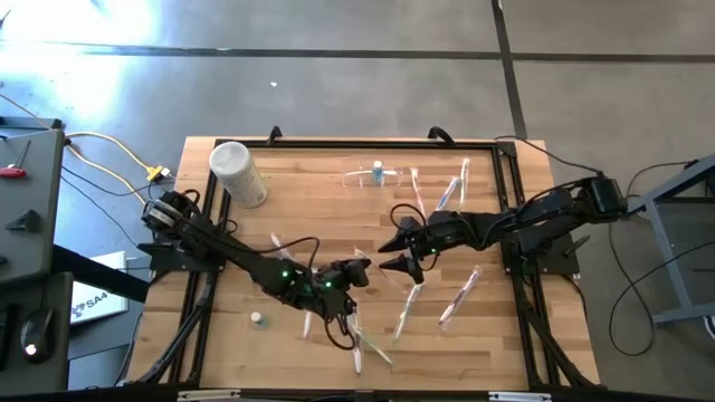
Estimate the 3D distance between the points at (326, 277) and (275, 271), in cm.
11.5
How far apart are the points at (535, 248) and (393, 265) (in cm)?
36.3
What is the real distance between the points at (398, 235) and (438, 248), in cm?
10.6
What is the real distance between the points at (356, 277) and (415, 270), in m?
0.143
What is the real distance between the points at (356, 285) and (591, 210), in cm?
49.1
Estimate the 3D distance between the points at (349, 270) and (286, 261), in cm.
12.9
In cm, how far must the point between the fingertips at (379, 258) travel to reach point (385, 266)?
3.4
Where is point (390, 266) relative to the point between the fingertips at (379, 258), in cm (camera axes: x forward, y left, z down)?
-3.2, -2.5, 1.4
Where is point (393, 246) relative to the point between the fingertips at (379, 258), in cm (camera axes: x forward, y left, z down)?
1.4, -3.8, -2.9
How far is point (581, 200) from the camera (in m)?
0.734
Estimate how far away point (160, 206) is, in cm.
66.9
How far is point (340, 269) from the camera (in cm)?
77.8
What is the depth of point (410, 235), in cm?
80.0
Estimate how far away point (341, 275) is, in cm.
77.2
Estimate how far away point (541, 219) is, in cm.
72.9
